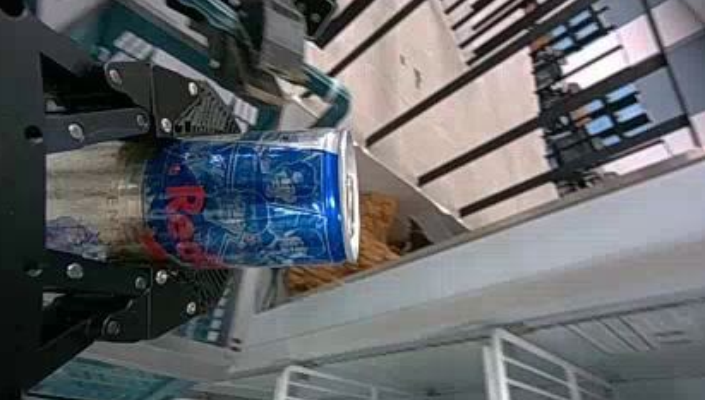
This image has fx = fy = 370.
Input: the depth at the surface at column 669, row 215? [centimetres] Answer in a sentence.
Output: Along the camera's viewing axis, the surface at column 669, row 215 is 20.1 cm out.
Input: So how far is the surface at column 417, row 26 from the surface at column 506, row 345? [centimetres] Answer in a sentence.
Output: The segment joining the surface at column 417, row 26 and the surface at column 506, row 345 has a length of 221.1 cm.
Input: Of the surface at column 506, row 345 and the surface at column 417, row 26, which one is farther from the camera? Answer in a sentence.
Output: In terms of distance to the camera, between the surface at column 417, row 26 and the surface at column 506, row 345 the larger belongs to the surface at column 417, row 26.
